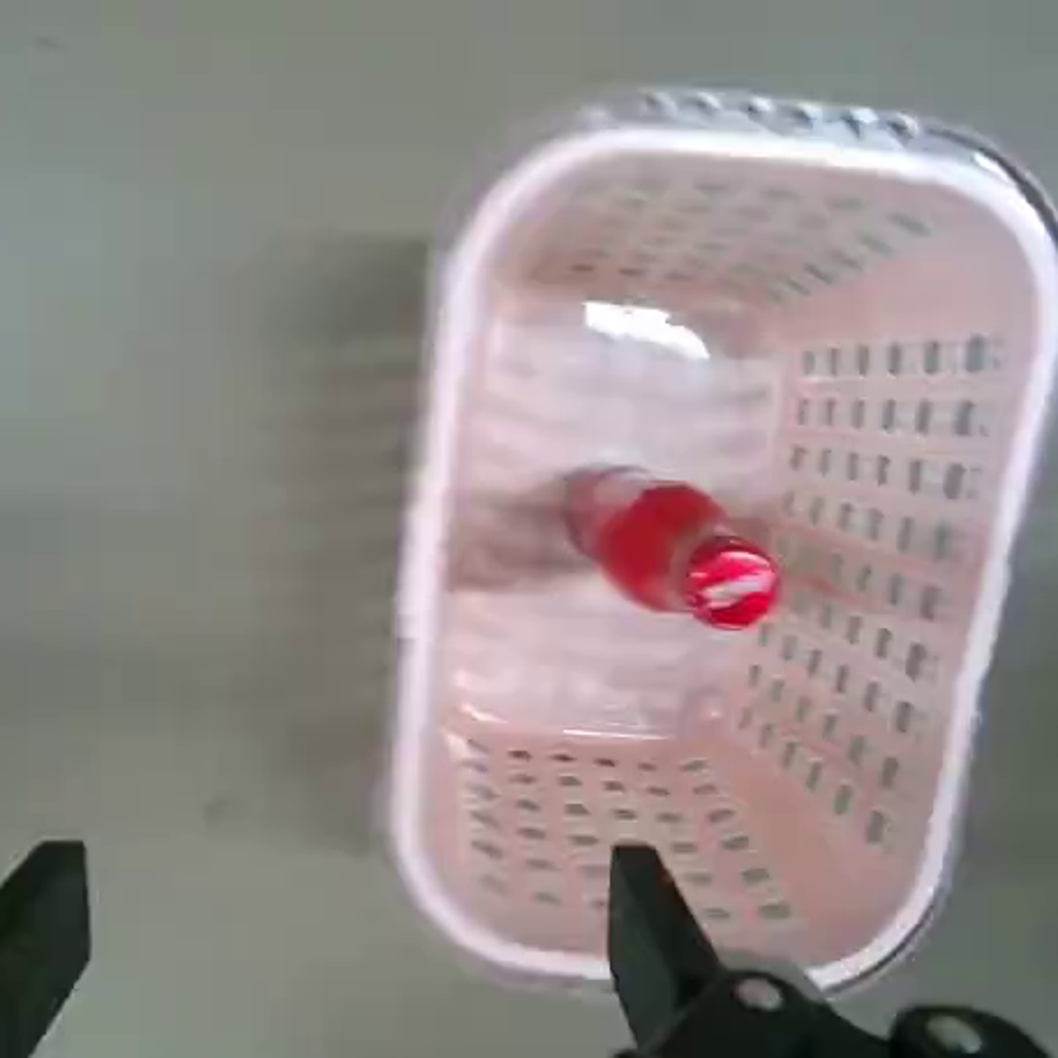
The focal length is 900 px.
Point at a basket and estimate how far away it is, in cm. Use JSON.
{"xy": [426, 673], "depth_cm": 30.4}
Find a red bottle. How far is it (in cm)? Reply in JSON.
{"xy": [668, 544], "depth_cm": 30.4}
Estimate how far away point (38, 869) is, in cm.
12.6
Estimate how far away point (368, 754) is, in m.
0.488
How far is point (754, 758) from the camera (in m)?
0.431
